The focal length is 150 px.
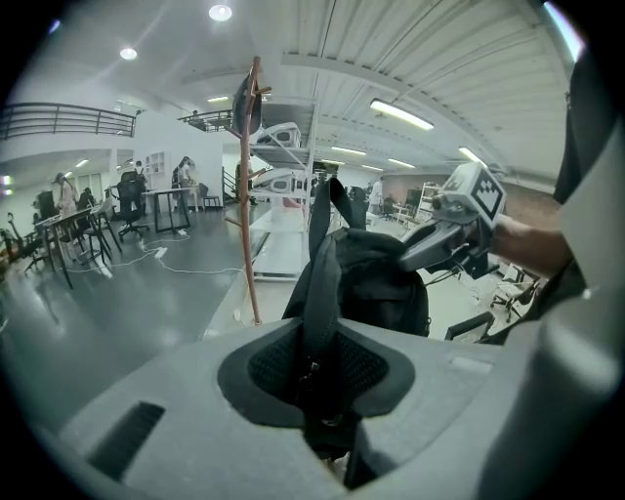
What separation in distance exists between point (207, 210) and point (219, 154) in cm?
173.1

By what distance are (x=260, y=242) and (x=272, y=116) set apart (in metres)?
1.698

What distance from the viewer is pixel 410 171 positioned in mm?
5450

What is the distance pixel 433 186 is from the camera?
4724mm

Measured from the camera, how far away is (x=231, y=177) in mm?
4935

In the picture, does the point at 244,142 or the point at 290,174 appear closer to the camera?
the point at 244,142

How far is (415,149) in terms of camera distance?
3870 mm

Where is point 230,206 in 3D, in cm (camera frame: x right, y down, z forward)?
(-273.5, -132.8, 446.7)

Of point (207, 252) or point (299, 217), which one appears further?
point (299, 217)

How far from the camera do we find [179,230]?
6.902 ft

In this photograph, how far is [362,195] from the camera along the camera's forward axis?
169.3 cm

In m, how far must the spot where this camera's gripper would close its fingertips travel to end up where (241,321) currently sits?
1.423

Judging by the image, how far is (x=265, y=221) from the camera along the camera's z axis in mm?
1797

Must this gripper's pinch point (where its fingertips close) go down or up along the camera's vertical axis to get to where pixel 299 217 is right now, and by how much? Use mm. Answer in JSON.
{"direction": "up", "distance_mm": 506}

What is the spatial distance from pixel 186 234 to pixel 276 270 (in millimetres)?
1830

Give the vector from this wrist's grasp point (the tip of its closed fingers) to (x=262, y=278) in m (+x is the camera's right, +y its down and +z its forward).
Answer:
(-0.609, 0.334, 1.562)

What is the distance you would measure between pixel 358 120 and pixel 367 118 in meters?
0.251

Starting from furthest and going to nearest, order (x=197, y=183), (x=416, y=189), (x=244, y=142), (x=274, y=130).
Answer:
1. (x=416, y=189)
2. (x=197, y=183)
3. (x=274, y=130)
4. (x=244, y=142)

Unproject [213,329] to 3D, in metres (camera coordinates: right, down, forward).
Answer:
(-0.686, 0.577, 0.822)

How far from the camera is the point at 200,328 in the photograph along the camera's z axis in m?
0.743

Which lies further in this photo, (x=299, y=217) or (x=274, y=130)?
(x=299, y=217)

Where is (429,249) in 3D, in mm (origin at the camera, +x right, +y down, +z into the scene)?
(151, 4, 162)

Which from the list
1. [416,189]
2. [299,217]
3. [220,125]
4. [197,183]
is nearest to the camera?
[299,217]

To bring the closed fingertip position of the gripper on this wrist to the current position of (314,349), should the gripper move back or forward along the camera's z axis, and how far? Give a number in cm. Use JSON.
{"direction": "back", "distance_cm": 2.3}

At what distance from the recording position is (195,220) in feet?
9.216

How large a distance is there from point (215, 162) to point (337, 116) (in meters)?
3.636

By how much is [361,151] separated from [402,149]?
1.500 meters
